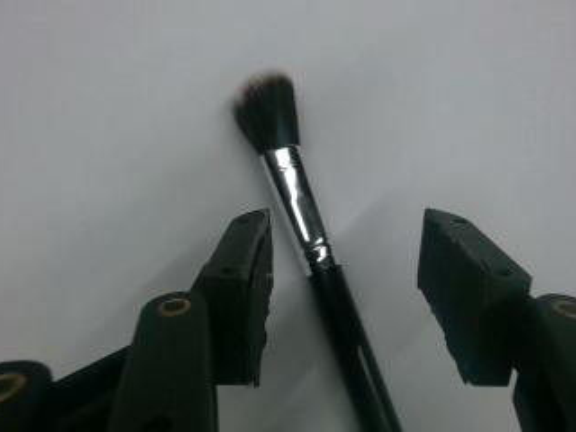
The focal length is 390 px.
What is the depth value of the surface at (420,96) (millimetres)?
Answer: Approximately 155 mm
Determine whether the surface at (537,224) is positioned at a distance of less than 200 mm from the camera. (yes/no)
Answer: Yes
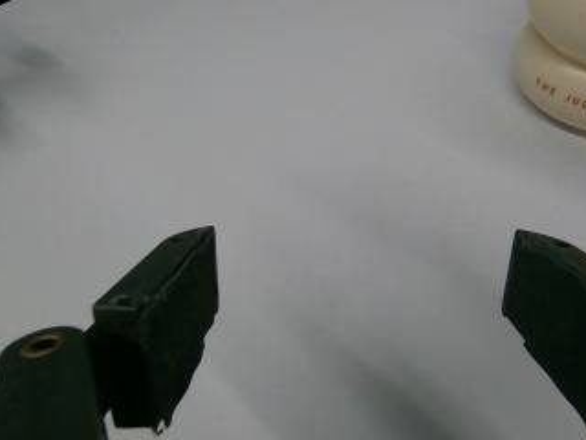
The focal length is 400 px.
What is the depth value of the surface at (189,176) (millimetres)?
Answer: Approximately 228 mm
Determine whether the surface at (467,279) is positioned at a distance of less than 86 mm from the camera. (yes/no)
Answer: No
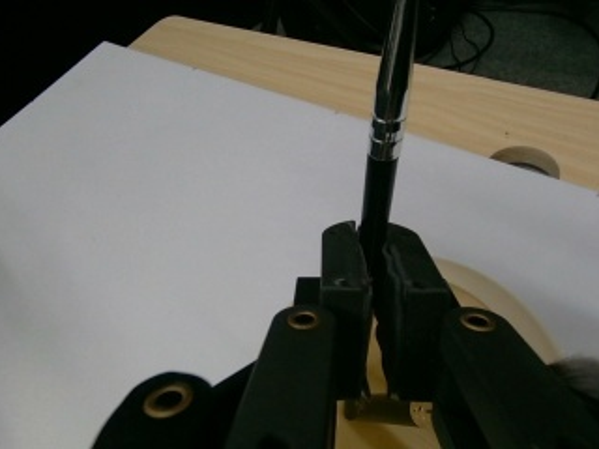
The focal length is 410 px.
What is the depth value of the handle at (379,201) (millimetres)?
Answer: Approximately 91 mm
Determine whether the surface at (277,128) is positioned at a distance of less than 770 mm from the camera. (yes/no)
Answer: Yes
